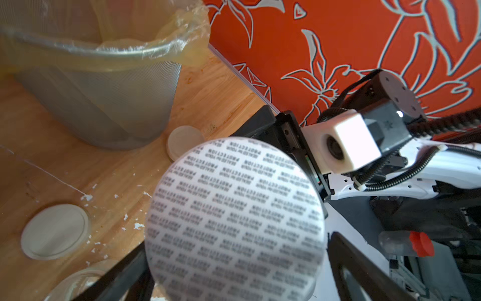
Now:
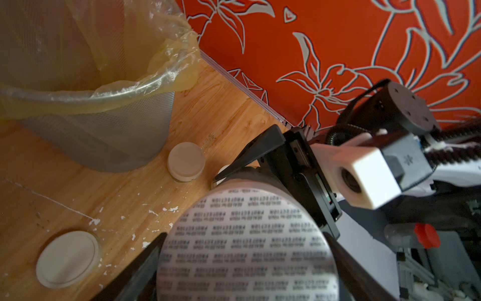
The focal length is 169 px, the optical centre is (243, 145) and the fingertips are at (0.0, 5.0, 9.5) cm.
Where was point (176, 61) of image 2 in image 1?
[186, 31]
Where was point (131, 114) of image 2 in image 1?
[134, 86]
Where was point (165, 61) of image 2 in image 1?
[175, 29]
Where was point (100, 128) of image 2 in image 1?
[102, 94]
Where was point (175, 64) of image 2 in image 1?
[185, 33]
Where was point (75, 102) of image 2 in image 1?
[79, 53]
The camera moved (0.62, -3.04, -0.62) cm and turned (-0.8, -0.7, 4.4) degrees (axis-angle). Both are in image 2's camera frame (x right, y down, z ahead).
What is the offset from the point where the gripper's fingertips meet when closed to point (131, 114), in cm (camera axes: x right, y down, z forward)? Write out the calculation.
In image 1: (134, 86)
Lens distortion: small, but non-square pixels can throw off triangulation
Depth ≈ 23.2 cm
Right of the camera ≈ -15.4 cm
Down from the camera ≈ -4.0 cm
From the fingertips = (right, down, depth) − fingertips = (-15.4, -4.0, 23.2) − (0.0, 5.0, 9.5) = (-15.4, -9.0, 13.7) cm
Would closing now pinch that exact spot? no
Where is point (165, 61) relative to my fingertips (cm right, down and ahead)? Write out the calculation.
In image 1: (175, 29)
Lens distortion: small, but non-square pixels can throw off triangulation
Depth ≈ 22.6 cm
Right of the camera ≈ -10.4 cm
Down from the camera ≈ -10.6 cm
From the fingertips = (right, down, depth) − fingertips = (-10.4, -10.6, 22.6) − (0.0, 5.0, 9.5) = (-10.4, -15.6, 13.1) cm
Would closing now pinch that exact spot? no
